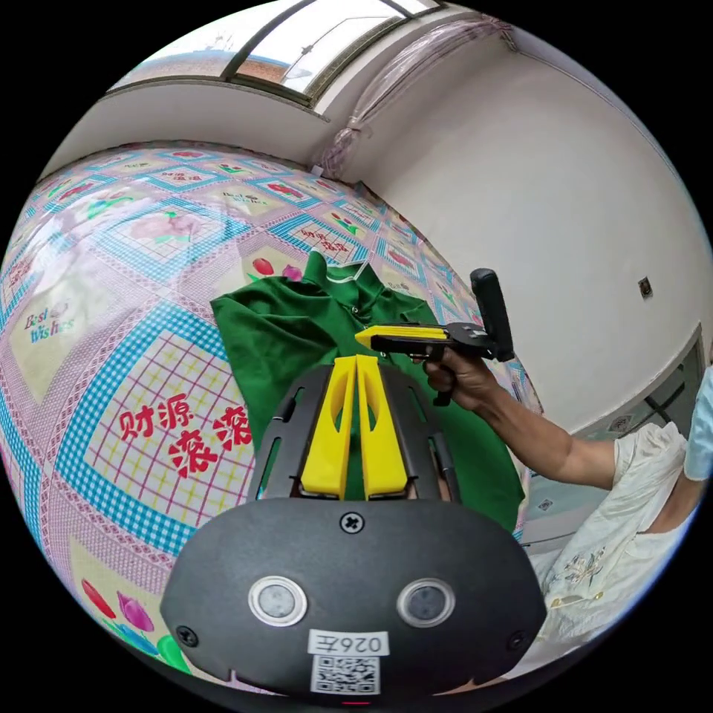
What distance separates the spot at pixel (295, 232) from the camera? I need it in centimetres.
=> approx. 52.4cm
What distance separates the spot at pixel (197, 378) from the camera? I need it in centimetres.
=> approx. 21.7cm
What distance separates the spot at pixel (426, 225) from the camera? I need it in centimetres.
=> approx. 135.2cm
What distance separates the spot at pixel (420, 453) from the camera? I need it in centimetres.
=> approx. 7.2cm
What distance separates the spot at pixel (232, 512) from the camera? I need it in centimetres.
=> approx. 4.4cm
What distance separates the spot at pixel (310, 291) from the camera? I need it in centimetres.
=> approx. 39.6cm
